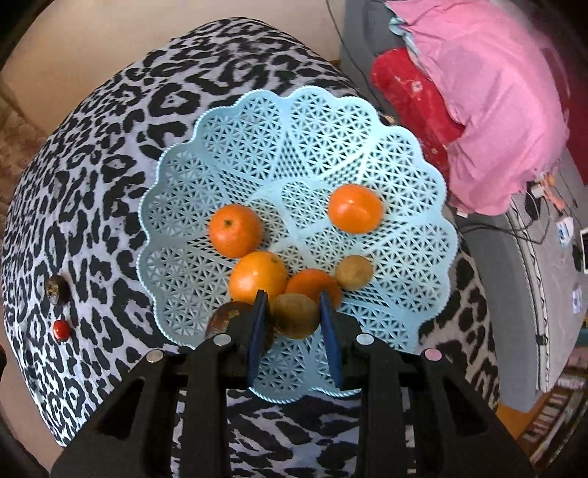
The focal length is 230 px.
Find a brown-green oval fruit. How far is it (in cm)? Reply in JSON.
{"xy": [294, 315], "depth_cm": 10.7}
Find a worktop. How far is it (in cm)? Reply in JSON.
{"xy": [110, 154], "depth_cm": 19.6}
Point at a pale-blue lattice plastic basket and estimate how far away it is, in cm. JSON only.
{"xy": [257, 147], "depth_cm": 17.6}
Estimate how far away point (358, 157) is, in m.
0.172
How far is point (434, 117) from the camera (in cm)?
69.5
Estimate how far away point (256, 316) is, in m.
0.094
